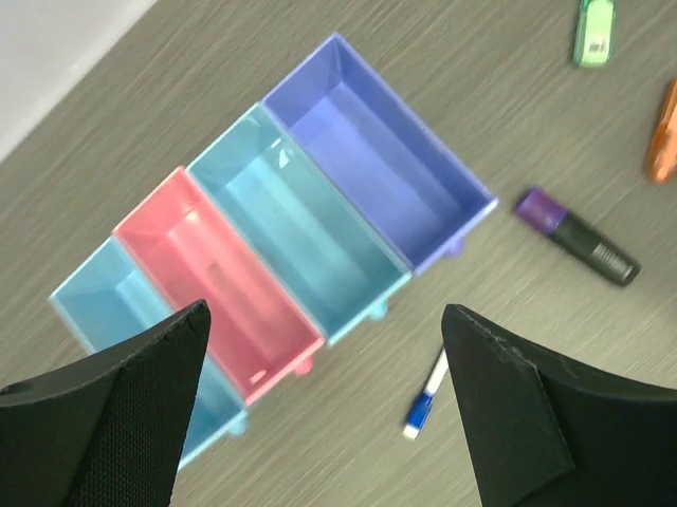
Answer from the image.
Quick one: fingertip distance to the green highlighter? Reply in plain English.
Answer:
Around 12.7 inches to the green highlighter.
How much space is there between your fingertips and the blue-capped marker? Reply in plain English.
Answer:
Roughly 9.1 inches.
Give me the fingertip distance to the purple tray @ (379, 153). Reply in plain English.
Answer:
The purple tray is 9.2 inches away.
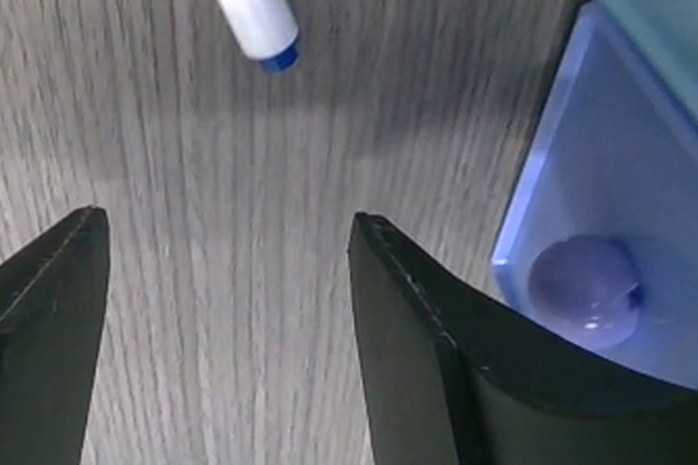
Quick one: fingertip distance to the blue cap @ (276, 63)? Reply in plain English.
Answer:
Around 1.3 inches to the blue cap @ (276, 63).
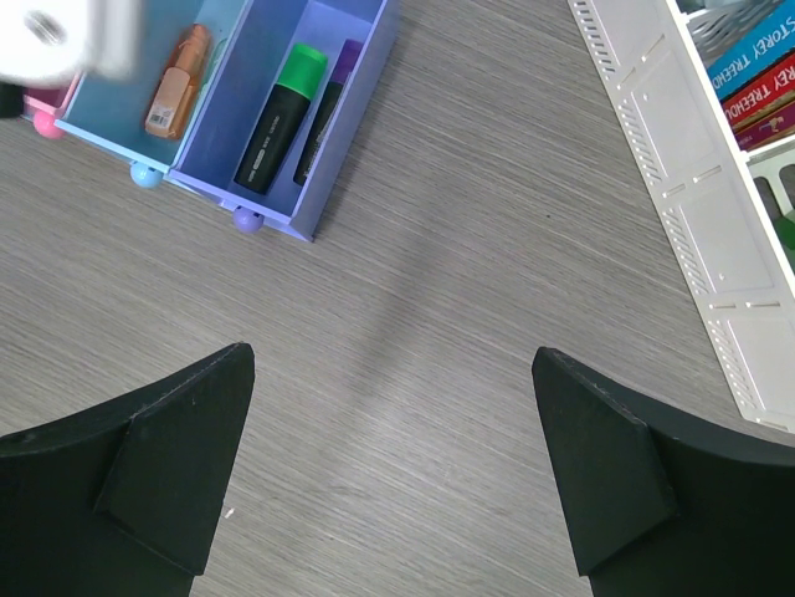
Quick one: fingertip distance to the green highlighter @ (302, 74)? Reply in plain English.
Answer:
Around 10.0 inches to the green highlighter @ (302, 74).
